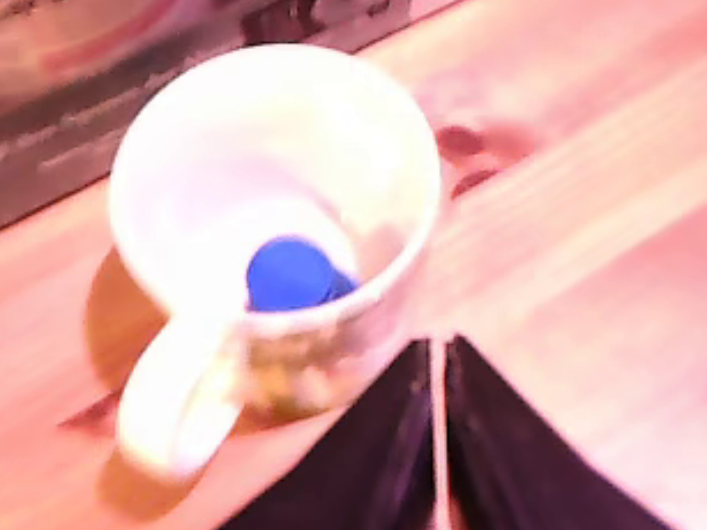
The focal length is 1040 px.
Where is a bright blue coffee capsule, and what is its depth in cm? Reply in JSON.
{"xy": [291, 275], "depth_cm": 27.8}
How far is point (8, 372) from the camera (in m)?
0.317
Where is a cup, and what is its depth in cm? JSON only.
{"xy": [282, 141], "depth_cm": 30.8}
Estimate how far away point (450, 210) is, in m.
0.346
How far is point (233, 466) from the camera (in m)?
0.301
